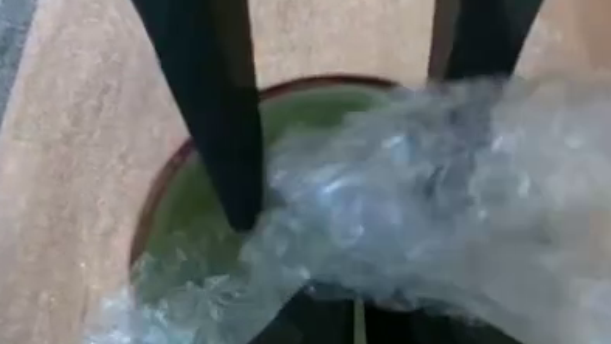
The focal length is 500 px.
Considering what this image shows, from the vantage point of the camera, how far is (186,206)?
0.367 feet

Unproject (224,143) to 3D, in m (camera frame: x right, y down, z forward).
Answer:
(-0.015, -0.005, 0.095)

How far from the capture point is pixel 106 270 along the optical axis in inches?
8.38

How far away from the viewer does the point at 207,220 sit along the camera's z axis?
0.11 metres

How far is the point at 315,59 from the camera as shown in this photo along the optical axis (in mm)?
252

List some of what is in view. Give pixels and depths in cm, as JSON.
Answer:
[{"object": "gathered wrap", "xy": [354, 273], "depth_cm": 9.1}]

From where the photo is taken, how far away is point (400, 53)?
252mm

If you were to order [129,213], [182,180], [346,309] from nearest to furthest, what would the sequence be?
[346,309]
[182,180]
[129,213]

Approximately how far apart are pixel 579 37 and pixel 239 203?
0.742ft

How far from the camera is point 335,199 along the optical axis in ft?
0.33

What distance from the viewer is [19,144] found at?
0.783 feet

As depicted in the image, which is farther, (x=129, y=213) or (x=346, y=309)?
(x=129, y=213)

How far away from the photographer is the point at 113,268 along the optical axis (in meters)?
0.21

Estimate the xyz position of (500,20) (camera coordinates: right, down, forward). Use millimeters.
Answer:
(32, -25, 84)

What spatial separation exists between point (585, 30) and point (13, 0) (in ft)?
0.98

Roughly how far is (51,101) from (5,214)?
59 millimetres

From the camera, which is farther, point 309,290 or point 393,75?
point 393,75

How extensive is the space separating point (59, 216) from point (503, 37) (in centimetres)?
20.3
